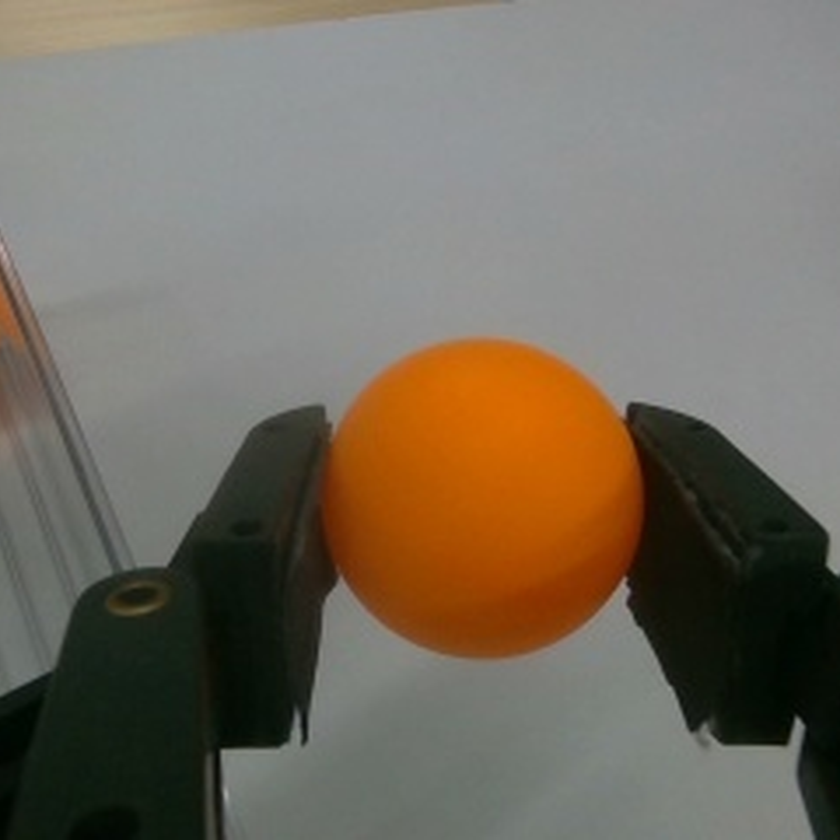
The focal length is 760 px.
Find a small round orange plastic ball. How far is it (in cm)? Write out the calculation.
Location: (481, 498)
Edge pixels: (323, 498), (642, 498)
Size in the image = 642 - 323 = 319 px
Physical size ≈ 3.6 cm
Depth = focal length · physical size / size in the image = 760 · 3.6 / 319 = 8.6 cm
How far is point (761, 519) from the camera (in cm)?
7.1
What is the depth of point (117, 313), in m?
0.24
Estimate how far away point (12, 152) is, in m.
0.26
